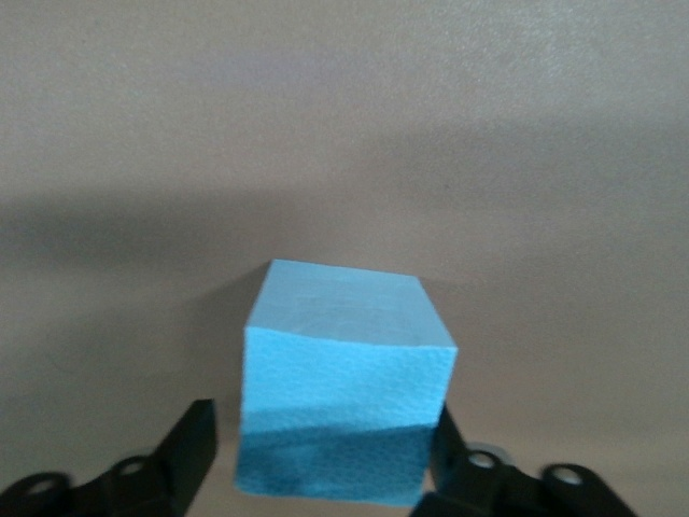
Can you tell how far the point at (543, 372) is from the camera (millimeters)? A rough figure will do.
Answer:
193
At which pixel can you see the light sky-blue block, and how far away, in millimeters?
Answer:
(343, 378), 122mm
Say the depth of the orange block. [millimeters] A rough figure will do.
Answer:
Not in view
